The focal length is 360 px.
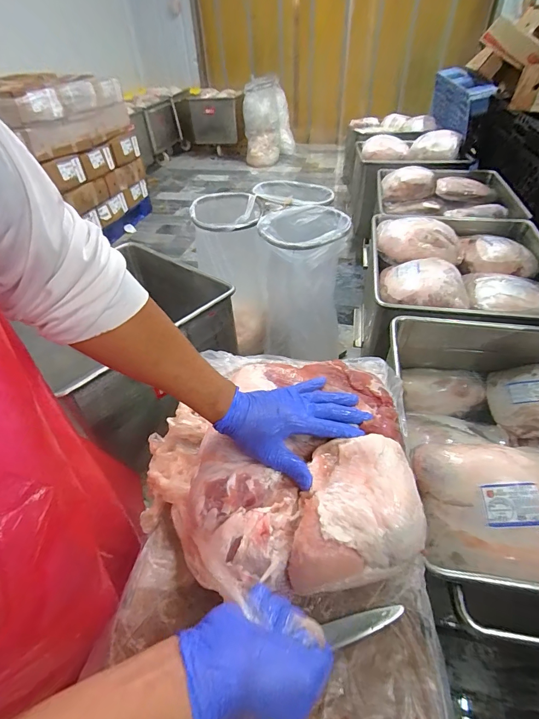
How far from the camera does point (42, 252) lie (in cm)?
27.4

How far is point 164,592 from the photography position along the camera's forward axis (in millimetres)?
490

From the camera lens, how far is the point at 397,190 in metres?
1.72

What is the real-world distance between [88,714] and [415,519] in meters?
0.33

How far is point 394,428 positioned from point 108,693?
397 mm

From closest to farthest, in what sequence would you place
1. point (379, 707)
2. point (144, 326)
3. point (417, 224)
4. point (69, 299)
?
point (69, 299) → point (144, 326) → point (379, 707) → point (417, 224)

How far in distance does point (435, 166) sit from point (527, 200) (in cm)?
59.3

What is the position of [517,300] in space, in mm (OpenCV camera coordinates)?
(753, -181, 1083)

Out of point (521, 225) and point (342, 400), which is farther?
point (521, 225)

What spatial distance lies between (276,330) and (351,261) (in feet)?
3.96

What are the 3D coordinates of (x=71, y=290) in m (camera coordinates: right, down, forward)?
(-0.169, -0.059, 0.306)

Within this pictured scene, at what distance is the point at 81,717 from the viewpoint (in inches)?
9.54

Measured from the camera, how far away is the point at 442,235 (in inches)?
50.80

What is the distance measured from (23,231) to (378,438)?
1.350 feet

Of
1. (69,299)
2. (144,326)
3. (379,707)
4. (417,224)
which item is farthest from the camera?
(417,224)

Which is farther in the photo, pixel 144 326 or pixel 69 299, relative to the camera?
pixel 144 326

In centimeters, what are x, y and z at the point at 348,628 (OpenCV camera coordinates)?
(9.9, 33.7, 45.4)

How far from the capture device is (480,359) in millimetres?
1048

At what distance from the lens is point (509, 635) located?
0.58m

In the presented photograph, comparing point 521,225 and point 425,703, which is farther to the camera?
point 521,225

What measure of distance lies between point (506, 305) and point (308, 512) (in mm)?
1017

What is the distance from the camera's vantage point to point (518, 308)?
1.05 m

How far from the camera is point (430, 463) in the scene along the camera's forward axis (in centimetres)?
76.4
